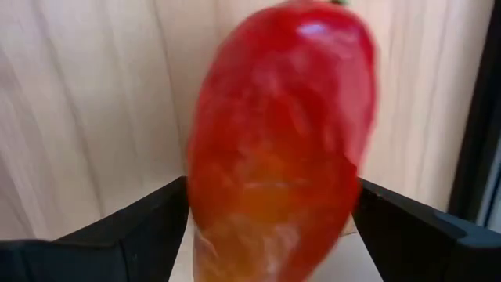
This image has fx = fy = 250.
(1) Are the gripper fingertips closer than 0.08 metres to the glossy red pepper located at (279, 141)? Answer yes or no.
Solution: yes
